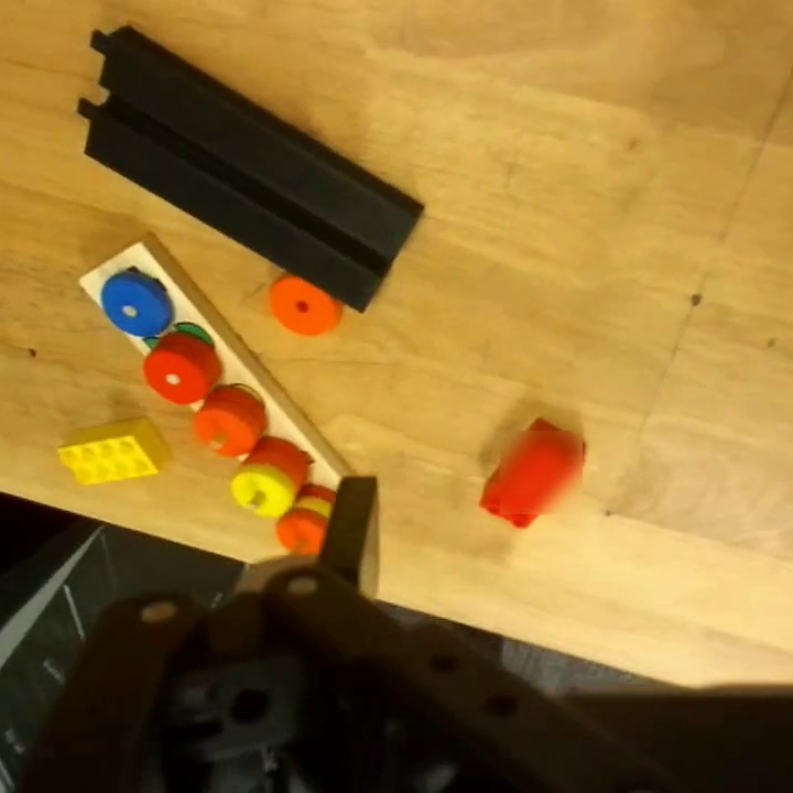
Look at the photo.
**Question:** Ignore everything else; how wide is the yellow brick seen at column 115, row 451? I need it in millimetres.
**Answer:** ~39 millimetres

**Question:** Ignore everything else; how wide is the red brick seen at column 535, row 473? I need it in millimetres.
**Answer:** ~39 millimetres

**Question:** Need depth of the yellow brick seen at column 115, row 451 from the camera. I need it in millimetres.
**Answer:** ~503 millimetres

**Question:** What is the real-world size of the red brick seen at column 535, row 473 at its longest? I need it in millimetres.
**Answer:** ~64 millimetres

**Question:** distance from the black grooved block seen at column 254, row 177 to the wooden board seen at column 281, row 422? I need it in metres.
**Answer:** ~0.154 metres

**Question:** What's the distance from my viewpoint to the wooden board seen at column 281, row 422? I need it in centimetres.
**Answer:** ~47.1 centimetres

